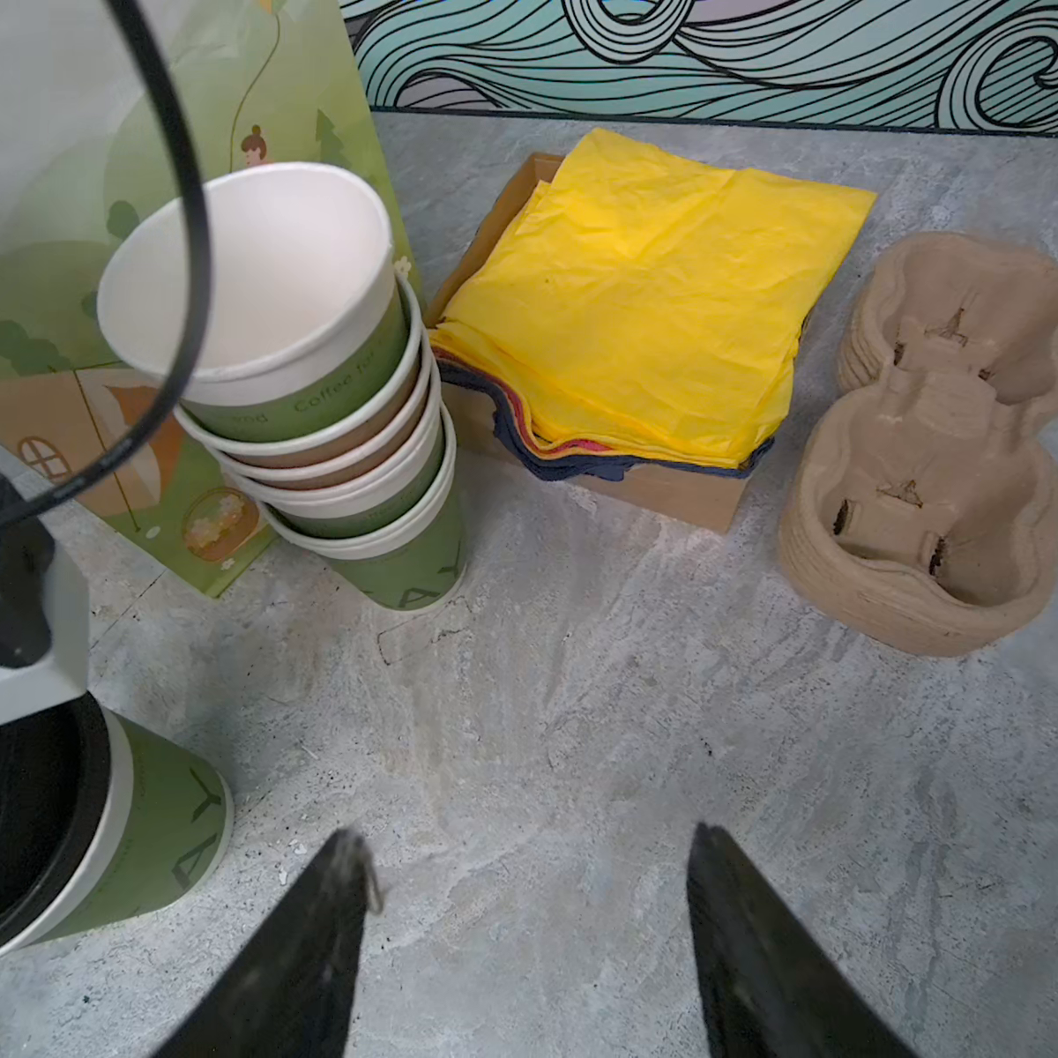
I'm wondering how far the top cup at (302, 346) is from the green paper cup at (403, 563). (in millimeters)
~127 millimeters
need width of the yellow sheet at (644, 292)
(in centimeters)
~20.4 centimeters
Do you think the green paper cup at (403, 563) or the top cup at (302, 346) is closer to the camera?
the top cup
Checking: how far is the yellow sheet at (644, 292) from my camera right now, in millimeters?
~379 millimeters
